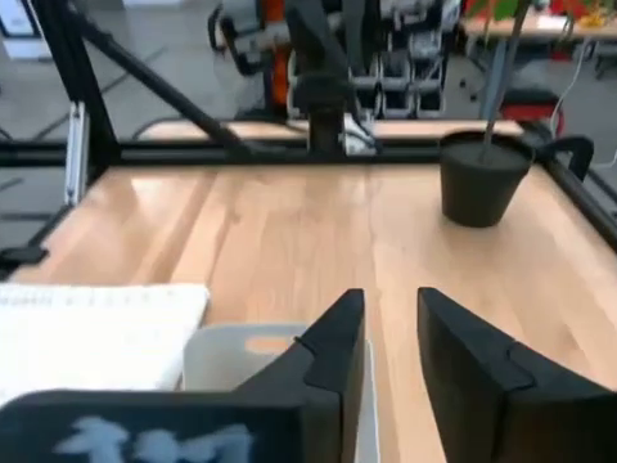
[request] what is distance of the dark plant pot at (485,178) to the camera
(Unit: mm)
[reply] 478 millimetres, roughly.
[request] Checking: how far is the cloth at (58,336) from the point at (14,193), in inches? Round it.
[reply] Roughly 100 inches in a straight line.
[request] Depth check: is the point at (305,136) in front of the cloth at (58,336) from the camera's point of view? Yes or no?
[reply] No
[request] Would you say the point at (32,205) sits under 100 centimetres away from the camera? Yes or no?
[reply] No
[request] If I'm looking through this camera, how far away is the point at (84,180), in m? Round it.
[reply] I'd estimate 0.66 metres.
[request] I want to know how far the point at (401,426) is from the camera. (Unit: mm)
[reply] Approximately 328 millimetres.
